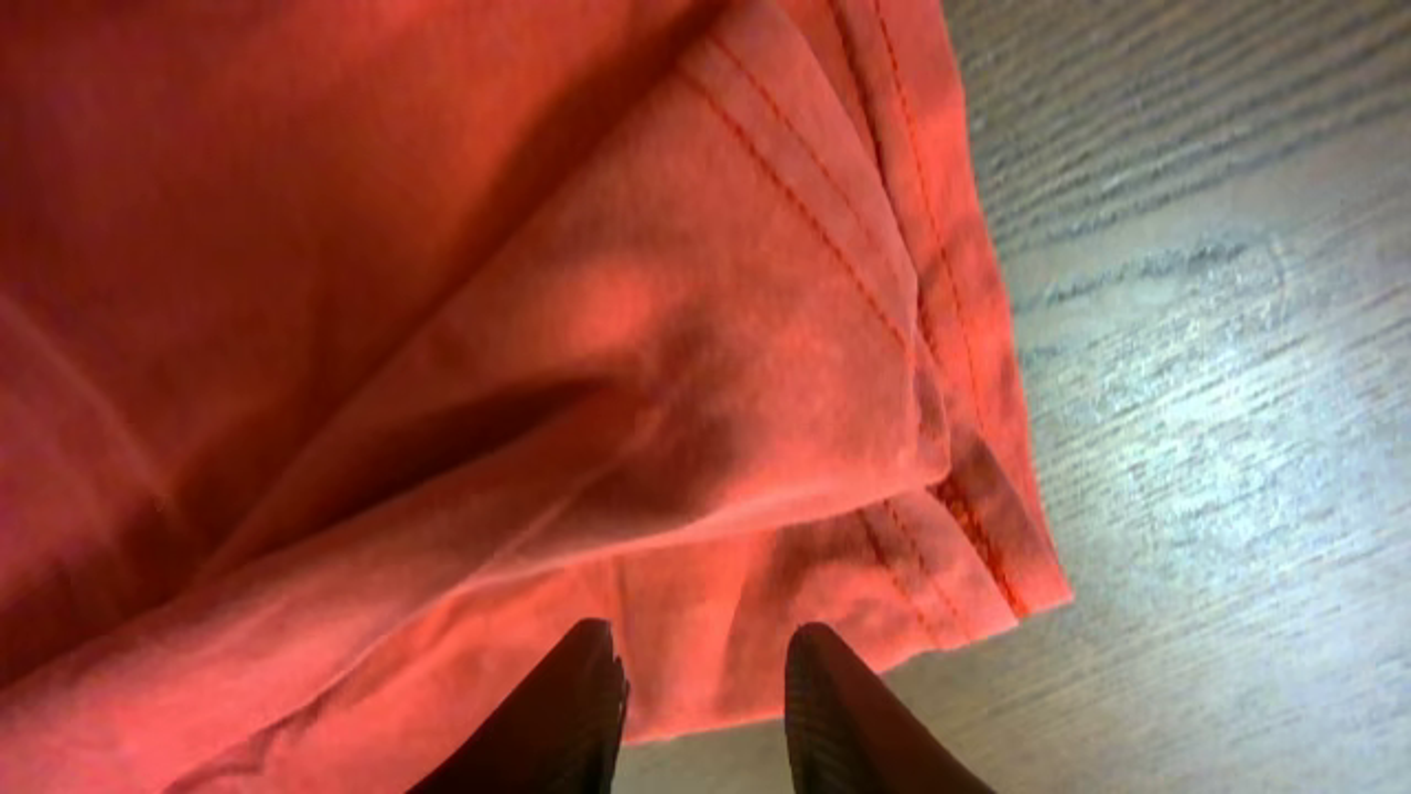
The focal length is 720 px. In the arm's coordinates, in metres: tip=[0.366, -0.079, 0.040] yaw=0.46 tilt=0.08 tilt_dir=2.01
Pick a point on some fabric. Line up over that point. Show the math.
Fabric: at (508, 349)
Spot straight below the gripper: (699, 525)
Error right in the image ≈ -0.033 m
Error up in the image ≈ 0.031 m
Image right, in the arm's axes = (cos(yaw), sin(yaw)) = (cos(0.46), sin(0.46)) = (0.896, 0.444)
Image up, in the arm's axes = (-sin(yaw), cos(yaw)) = (-0.444, 0.896)
Move = error right · image right + error up · image up = -0.033 · (0.896, 0.444) + 0.031 · (-0.444, 0.896) = (-0.043, 0.013) m
Target = tip + move = (0.366, -0.079) + (-0.043, 0.013) = (0.323, -0.066) m
Length of the move = √((-0.043)² + 0.013²) = 0.045 m
Lined up before moving (within 0.02 m)? 0.045 ≥ 0.02, so no
